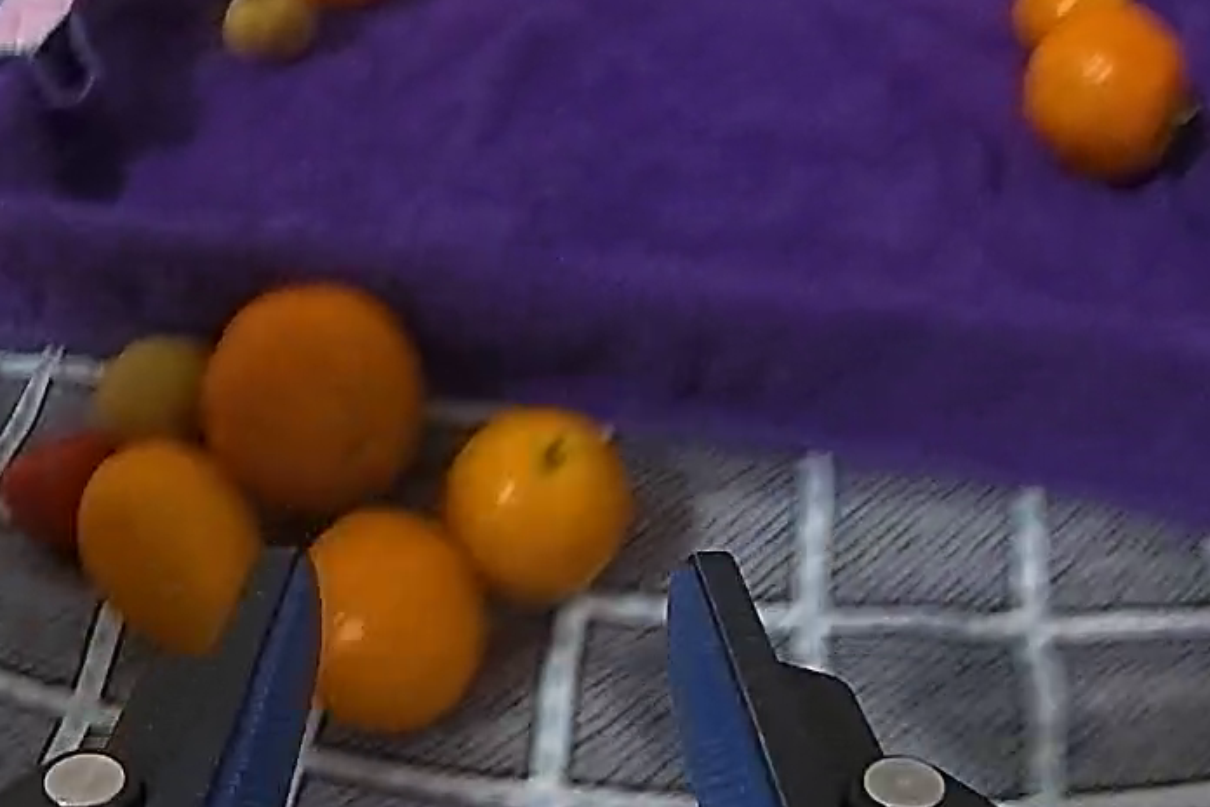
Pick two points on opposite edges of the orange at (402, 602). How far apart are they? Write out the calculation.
Real size ≈ 3.7 cm
Opposite edges: (395, 506), (412, 733)
Apparent size = √((412 − 395)² + (733 − 506)²) = 228 px
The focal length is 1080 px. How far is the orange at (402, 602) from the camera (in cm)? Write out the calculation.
Distance from the camera = focal length × real size / apparent size = 1080 × 3.7 / 228 = 17.5 cm
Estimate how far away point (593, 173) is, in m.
0.255
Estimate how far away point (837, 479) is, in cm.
19.3
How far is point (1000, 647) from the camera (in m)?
0.167
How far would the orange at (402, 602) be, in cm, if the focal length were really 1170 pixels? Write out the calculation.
Distance from the camera = focal length × real size / apparent size = 1170 × 3.7 / 228 = 19.0 cm
